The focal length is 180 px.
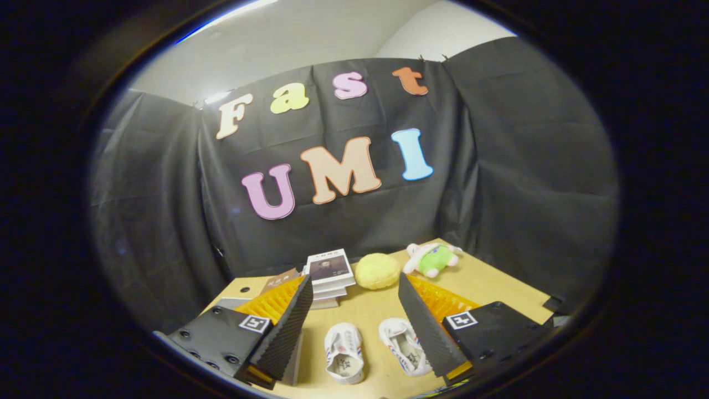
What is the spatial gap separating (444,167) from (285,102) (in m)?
1.039

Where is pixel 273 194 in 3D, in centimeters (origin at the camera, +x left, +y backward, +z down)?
(48.2, -94.1, -8.0)

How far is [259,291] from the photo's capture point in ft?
2.269

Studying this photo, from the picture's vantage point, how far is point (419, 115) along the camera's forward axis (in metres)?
0.931

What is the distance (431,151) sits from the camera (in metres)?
0.958

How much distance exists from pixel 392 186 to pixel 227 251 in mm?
1109

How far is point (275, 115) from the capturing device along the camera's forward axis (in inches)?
33.93

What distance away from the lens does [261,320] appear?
65mm

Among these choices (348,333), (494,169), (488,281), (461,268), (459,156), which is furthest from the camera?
(459,156)

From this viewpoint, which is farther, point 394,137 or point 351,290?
point 394,137

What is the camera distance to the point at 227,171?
2.882ft

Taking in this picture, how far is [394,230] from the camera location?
38.68 inches

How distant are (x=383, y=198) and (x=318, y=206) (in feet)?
1.168

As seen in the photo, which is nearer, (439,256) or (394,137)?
(439,256)

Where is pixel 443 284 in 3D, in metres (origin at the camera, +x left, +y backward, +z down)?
(-0.294, -0.534, 0.313)

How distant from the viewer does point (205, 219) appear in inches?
33.28

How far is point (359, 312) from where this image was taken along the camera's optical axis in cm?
48.7

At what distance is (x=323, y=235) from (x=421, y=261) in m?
0.579

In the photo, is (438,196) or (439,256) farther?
(438,196)

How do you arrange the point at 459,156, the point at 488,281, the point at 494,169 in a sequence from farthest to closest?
1. the point at 459,156
2. the point at 494,169
3. the point at 488,281

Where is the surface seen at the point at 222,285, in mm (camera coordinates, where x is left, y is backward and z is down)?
(853, -792, 563)

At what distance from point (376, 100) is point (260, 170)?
0.818 m

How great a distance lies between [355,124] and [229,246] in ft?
3.695
